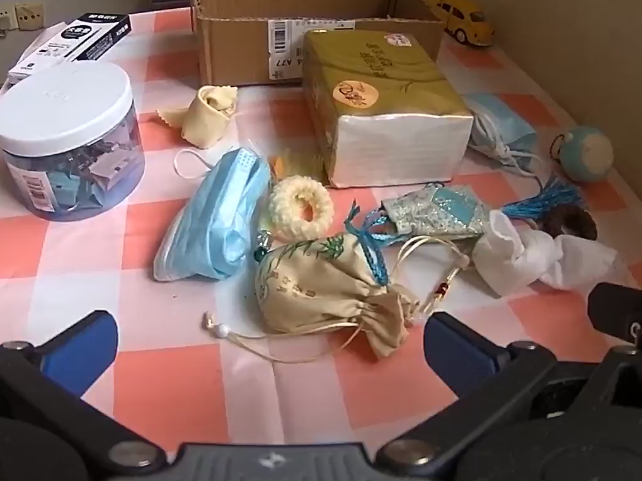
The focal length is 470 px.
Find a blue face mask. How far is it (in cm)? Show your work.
Location: (208, 240)
Endpoints: (187, 202), (252, 249)
Size in pixels = sqrt((252 - 187)^2 + (249 - 202)^2) = 80 px
True size: about 4.5 cm
Distance = focal length * true size / size in pixels = 470 * 4.5 / 80 = 26.4 cm
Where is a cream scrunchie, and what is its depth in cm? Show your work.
Location: (295, 194)
Endpoints: (269, 208), (333, 208)
Size in pixels = 333 - 269 = 64 px
True size: about 4.1 cm
Distance = focal length * true size / size in pixels = 470 * 4.1 / 64 = 30.1 cm
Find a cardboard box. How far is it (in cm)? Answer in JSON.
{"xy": [253, 47], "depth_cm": 38.3}
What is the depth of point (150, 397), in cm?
20.9
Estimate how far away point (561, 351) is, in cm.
22.1
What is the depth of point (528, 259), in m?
0.232
